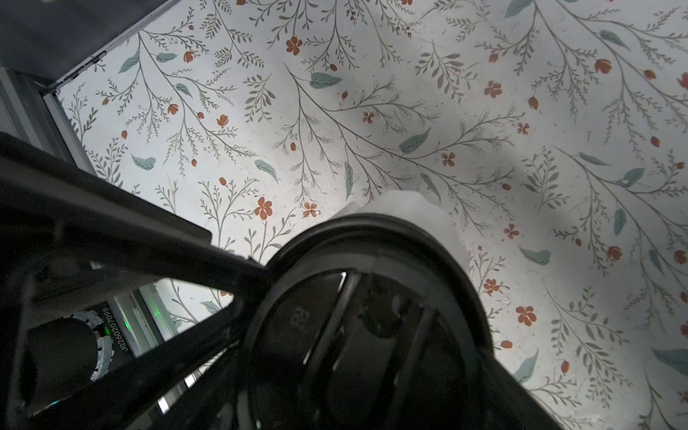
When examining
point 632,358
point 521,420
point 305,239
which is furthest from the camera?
point 632,358

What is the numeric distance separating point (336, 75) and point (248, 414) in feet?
0.910

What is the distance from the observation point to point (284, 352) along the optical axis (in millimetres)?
87

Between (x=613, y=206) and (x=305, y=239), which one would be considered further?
(x=613, y=206)

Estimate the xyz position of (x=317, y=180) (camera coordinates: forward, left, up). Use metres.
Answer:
(0.284, 0.026, 0.032)

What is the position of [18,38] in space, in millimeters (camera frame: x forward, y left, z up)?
(321, 351, 178)

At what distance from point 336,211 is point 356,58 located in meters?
0.149

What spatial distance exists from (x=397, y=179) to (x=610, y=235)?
0.194 meters

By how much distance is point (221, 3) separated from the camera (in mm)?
316

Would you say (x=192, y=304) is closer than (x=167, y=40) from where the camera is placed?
Yes

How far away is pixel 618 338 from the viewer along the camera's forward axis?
239 mm

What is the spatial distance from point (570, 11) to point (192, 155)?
40.4 cm

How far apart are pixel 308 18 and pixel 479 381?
333 millimetres

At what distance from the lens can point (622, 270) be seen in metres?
0.243

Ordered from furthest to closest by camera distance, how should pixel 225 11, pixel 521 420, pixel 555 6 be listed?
pixel 225 11, pixel 555 6, pixel 521 420

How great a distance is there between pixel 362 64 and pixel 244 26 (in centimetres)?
13.7

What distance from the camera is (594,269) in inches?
9.68

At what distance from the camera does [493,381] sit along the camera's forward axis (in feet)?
0.254

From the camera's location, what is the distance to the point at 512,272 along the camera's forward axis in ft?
0.834

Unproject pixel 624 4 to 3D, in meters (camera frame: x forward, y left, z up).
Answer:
(0.260, -0.277, 0.193)

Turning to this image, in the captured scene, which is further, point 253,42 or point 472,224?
point 253,42

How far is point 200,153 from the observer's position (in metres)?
0.301

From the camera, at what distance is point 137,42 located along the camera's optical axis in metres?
0.324
